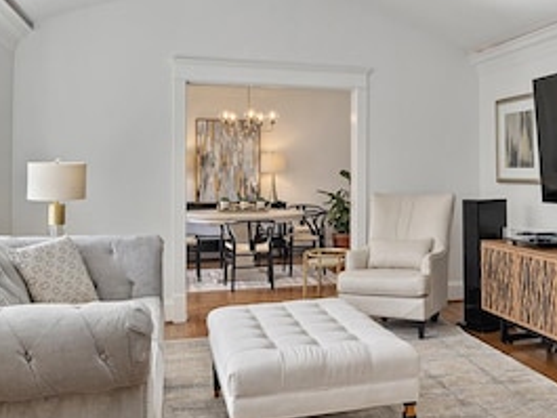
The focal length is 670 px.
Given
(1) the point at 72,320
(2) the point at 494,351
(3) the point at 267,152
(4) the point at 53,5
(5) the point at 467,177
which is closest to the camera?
(1) the point at 72,320

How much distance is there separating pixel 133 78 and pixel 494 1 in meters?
2.85

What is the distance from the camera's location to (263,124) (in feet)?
31.6

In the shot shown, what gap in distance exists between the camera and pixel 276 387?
264cm

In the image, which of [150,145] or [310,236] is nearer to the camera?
[150,145]

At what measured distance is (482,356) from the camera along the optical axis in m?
4.18

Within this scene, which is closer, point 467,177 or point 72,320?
point 72,320

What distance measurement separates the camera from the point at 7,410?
1.88 metres

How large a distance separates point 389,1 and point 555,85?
61.3 inches

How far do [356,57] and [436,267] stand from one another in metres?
2.00

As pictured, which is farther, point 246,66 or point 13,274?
point 246,66

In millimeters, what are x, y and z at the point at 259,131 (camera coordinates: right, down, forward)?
(-223, -1103, 9571)

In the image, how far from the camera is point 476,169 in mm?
6005

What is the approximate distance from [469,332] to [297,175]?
522 cm

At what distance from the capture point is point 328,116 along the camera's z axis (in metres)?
9.76

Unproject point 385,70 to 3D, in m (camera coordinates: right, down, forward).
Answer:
(0.96, -1.23, 5.80)

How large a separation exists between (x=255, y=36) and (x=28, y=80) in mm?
1726

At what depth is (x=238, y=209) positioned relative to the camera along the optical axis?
8168mm

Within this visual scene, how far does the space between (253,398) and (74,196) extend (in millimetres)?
2459

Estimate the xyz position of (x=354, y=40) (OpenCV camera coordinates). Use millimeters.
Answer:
(664, -1453, 5695)

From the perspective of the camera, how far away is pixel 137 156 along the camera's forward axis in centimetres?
554

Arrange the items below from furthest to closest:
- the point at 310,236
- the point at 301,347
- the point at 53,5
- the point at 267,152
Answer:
the point at 267,152 → the point at 310,236 → the point at 53,5 → the point at 301,347

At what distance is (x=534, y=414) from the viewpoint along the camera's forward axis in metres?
3.12
